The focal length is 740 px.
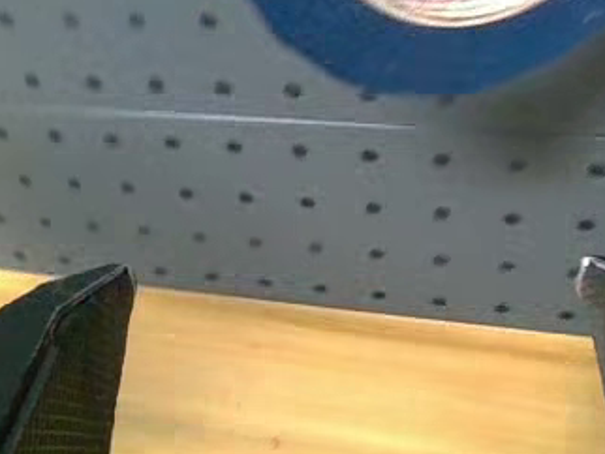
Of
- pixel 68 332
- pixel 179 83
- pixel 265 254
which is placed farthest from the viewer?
pixel 265 254

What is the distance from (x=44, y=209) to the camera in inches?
12.63

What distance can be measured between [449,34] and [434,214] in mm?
104

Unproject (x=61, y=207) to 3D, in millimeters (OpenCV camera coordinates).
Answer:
(-105, -8, 317)

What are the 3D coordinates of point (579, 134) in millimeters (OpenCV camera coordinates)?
(87, -29, 233)

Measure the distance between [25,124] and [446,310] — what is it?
0.184m

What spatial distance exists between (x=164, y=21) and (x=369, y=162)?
84 millimetres

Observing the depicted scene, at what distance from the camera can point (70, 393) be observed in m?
0.073

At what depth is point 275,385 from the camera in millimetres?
293

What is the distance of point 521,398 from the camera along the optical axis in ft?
0.897

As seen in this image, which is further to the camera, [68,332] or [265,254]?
[265,254]

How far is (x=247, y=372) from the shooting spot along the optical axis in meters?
0.300

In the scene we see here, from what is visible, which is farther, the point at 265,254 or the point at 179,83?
the point at 265,254

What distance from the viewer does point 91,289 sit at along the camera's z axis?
0.084 metres

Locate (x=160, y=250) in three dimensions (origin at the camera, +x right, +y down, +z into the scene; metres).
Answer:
(-0.062, 0.010, 0.320)

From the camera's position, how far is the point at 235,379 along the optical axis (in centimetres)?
29.8

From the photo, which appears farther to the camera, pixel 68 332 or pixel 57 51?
pixel 57 51

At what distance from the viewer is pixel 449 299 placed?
0.300m

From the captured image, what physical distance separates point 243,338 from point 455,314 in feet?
0.292

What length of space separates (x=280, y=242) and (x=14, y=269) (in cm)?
14.6

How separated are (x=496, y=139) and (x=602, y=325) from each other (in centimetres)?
15.2

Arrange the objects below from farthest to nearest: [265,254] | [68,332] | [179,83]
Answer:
[265,254] > [179,83] > [68,332]

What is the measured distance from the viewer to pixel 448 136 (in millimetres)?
245
